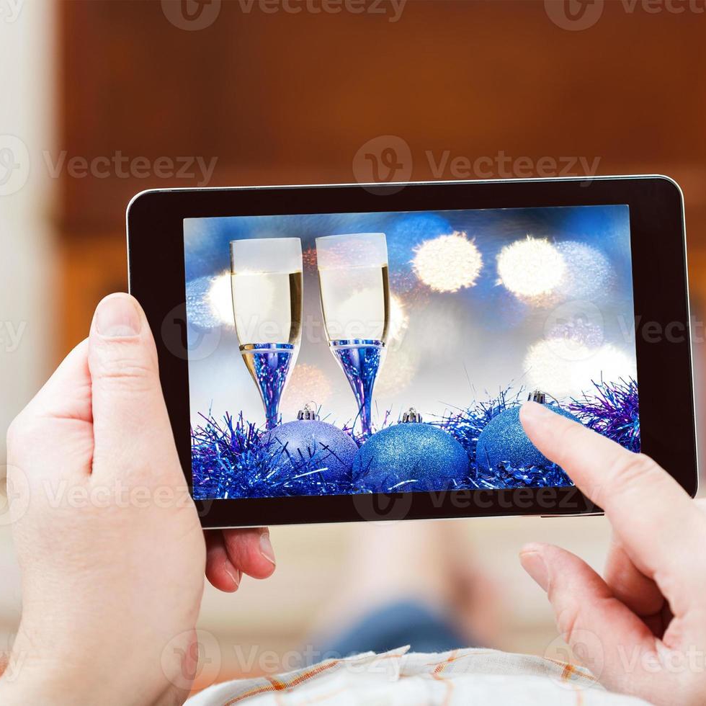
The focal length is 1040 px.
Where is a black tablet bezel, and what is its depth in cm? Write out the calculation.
Pixel: (419, 197)
Opposite edges: (144, 307), (686, 336)
Size in the image = √((686 − 144)² + (336 − 307)²) = 543 px
Physical size ≈ 19.4 cm
Depth = focal length × physical size ÷ size in the image = 1040 × 19.4 ÷ 543 = 37.2 cm
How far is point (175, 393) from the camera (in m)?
0.372
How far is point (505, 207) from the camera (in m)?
0.376
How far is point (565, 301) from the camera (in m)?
0.379
